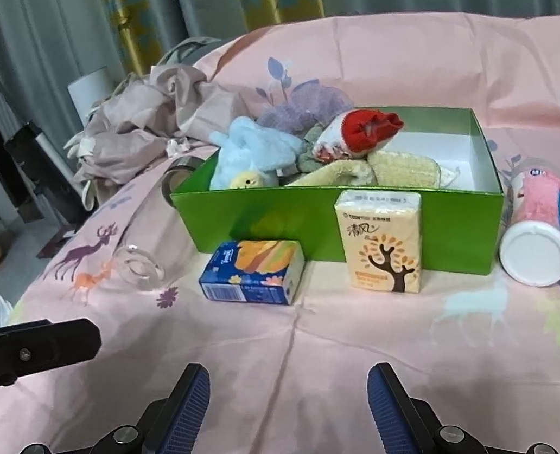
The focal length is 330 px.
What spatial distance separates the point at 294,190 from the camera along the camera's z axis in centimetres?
24.0

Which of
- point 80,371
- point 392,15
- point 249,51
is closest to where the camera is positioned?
point 80,371

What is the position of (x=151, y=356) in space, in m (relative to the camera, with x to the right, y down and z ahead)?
(-0.099, 0.095, 0.228)

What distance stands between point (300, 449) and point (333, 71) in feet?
1.83

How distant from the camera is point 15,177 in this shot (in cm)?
184.6

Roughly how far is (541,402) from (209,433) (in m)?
0.20

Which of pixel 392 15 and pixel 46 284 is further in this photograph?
pixel 392 15

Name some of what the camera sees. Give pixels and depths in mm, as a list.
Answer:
- blue tissue pack (252, 273): 245 mm
- yellow towel (380, 167): 245 mm
- white cap (535, 255): 184 mm
- green box (266, 221): 269 mm
- light blue plush (255, 150): 293 mm
- yellow tissue pack (382, 242): 204 mm

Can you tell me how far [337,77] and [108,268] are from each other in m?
0.46

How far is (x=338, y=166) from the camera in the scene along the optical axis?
0.26 metres

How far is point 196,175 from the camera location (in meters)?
0.32

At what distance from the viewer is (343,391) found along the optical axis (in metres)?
0.17

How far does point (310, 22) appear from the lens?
0.56 meters

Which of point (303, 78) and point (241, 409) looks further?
point (303, 78)

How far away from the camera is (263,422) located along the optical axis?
166mm

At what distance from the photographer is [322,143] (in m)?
0.27

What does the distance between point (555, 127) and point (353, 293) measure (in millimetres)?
511

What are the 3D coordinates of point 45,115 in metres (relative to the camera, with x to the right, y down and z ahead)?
(-1.100, -0.584, 1.246)
